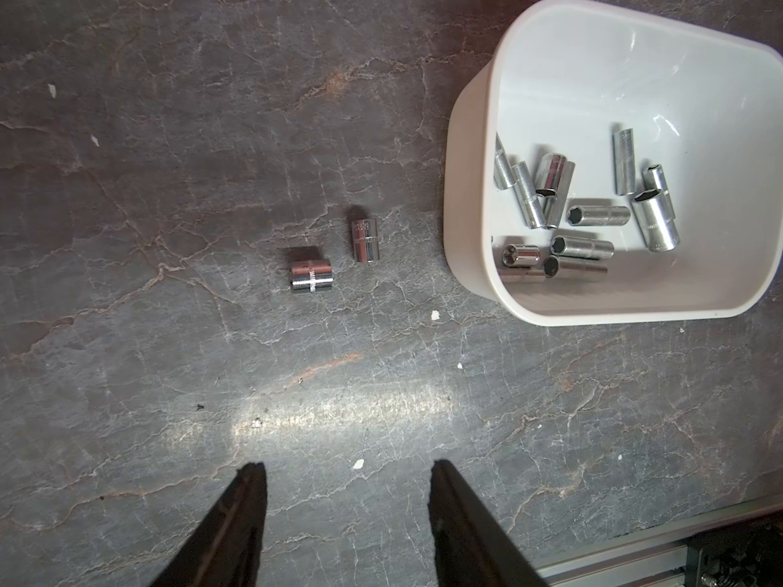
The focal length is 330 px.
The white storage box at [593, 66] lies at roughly 22.3 cm from the camera.
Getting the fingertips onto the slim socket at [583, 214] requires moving 18.2 cm right, 2.3 cm up and 18.9 cm forward.
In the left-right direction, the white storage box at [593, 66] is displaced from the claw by 16.7 cm right.
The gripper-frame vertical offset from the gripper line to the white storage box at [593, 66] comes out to 11.5 cm up.
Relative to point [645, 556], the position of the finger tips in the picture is higher.
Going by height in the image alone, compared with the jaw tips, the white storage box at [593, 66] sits higher.
